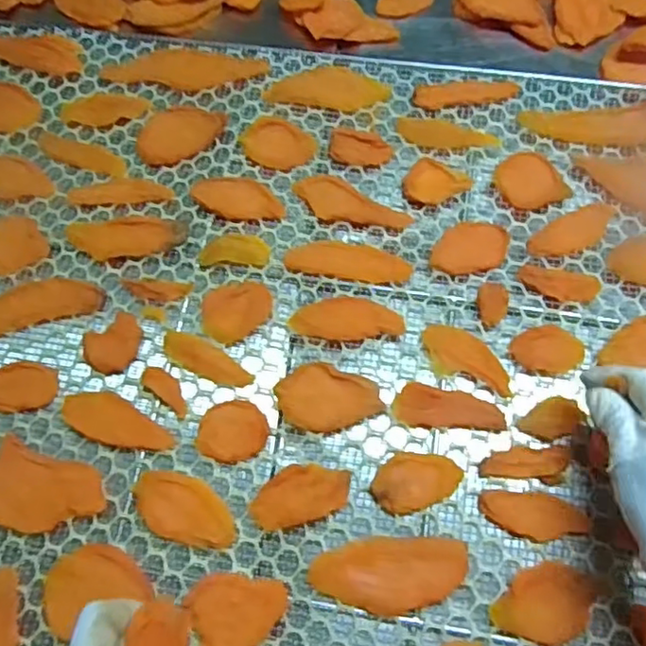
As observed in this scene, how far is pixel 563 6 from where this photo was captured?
2.126ft

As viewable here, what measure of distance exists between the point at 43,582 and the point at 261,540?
0.170 metres

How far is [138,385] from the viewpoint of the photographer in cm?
53.9

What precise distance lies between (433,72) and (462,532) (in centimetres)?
44.6

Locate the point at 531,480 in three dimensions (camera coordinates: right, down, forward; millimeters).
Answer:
(165, 125, 484)

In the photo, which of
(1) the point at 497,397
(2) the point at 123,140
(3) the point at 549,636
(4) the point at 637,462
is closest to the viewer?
(4) the point at 637,462

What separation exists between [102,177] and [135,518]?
0.332 metres

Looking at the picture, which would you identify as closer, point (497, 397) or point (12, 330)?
point (497, 397)

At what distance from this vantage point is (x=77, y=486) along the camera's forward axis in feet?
1.650

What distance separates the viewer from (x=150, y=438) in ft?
1.699

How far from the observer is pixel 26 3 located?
27.30 inches

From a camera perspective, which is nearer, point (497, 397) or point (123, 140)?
point (497, 397)

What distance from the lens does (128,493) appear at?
0.501 meters

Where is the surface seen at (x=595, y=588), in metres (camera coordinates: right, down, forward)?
(0.202, 0.197, 0.451)

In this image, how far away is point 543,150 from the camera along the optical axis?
1.931ft

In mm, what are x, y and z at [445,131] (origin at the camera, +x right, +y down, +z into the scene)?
(120, -186, 599)

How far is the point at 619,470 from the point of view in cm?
39.8

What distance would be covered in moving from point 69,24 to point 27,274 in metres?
0.299

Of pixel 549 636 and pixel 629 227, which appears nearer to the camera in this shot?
pixel 549 636

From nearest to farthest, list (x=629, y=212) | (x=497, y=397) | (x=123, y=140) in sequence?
(x=497, y=397) → (x=629, y=212) → (x=123, y=140)

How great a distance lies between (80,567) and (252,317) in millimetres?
236

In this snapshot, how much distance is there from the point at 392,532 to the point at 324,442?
88mm

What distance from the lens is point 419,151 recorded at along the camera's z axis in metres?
0.600
